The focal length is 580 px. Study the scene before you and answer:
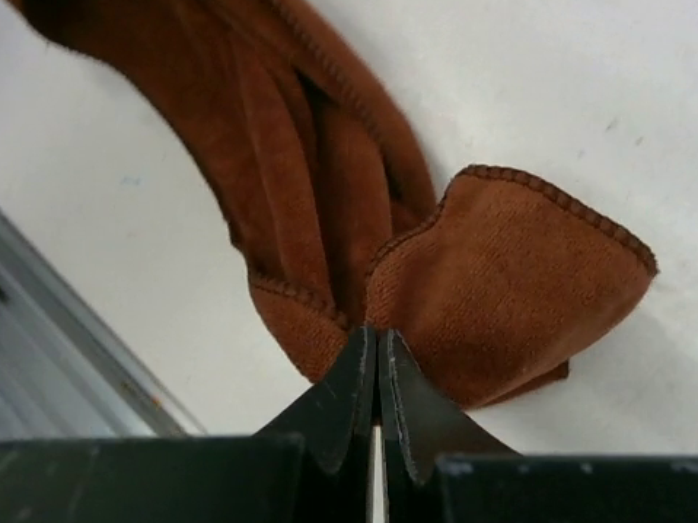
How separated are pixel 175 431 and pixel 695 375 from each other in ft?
0.931

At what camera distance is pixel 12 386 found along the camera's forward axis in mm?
396

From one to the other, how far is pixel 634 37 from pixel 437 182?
123 mm

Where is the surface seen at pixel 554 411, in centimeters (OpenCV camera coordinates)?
(9.9, 7.3, 27.0)

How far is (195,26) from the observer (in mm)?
356

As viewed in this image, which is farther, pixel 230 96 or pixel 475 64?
pixel 230 96

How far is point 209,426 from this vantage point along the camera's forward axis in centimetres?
33.9

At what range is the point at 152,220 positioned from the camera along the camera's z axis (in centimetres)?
37.8

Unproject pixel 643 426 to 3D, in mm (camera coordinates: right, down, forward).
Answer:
(136, 76, 254)

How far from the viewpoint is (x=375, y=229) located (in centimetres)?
29.9

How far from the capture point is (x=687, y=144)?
26.6cm

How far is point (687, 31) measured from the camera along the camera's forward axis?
10.80 inches

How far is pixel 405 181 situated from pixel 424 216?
21 millimetres

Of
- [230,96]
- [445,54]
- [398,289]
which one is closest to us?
[398,289]

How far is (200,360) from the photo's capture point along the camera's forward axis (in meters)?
0.349

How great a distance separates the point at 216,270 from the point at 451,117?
165 mm

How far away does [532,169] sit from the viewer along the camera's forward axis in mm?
292

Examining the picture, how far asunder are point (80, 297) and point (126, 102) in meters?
0.136

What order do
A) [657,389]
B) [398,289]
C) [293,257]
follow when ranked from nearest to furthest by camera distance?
[398,289] < [657,389] < [293,257]

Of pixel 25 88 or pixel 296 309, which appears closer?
pixel 296 309

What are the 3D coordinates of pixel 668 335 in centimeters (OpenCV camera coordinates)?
(14.9, 3.5, 25.7)

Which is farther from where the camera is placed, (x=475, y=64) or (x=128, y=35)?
(x=128, y=35)

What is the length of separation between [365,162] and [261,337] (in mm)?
117
